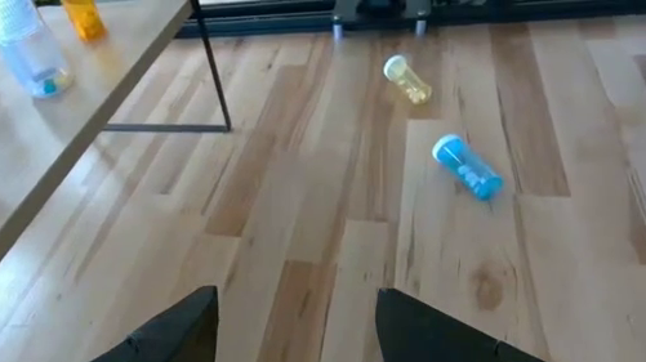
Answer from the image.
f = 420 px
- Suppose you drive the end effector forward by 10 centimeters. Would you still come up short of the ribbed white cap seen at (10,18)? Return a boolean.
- True
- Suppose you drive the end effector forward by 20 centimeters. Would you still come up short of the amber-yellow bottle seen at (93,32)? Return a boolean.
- True
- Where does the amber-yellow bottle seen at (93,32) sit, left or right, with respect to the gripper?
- Should be left.
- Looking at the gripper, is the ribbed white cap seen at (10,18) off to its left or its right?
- Going by the photo, left.
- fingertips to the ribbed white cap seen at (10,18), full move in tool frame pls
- Shift 17.8 centimeters left, 9.7 centimeters up and 20.4 centimeters forward.
